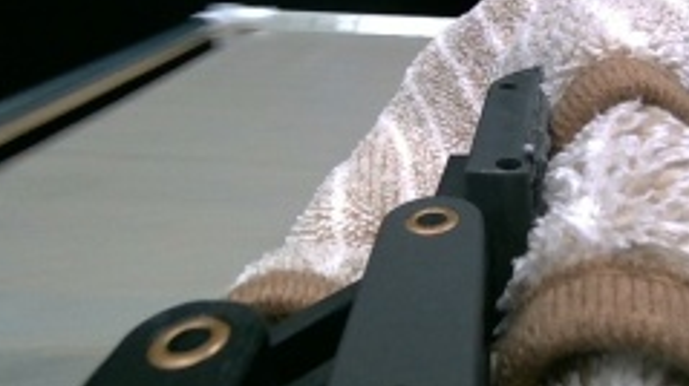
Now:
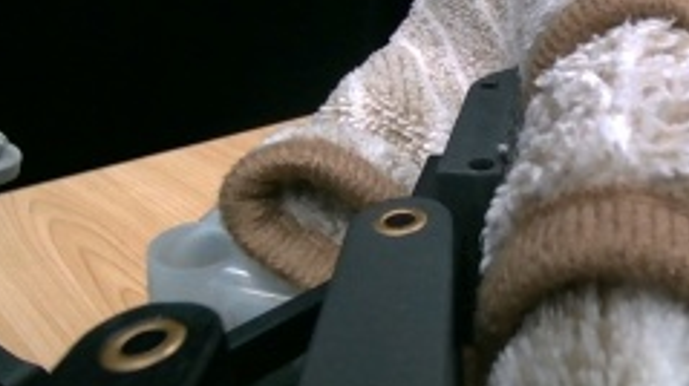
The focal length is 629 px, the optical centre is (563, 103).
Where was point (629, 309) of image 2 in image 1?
moved
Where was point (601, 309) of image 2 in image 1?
moved
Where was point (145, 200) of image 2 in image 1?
out of view
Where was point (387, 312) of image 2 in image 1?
on the gripper
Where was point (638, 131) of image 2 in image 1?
moved
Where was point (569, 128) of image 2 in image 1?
moved
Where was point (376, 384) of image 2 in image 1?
on the gripper
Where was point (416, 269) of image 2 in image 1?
on the gripper
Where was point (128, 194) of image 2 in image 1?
out of view
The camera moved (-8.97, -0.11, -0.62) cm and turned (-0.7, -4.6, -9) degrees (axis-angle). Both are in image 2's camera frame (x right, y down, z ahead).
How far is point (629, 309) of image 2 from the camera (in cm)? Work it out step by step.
Match in image 1: it moved, so can't triangulate
Depth by eye ≈ 6.1 cm
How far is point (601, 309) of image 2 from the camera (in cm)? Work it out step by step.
Match in image 1: it moved, so can't triangulate
Depth by eye ≈ 6.1 cm
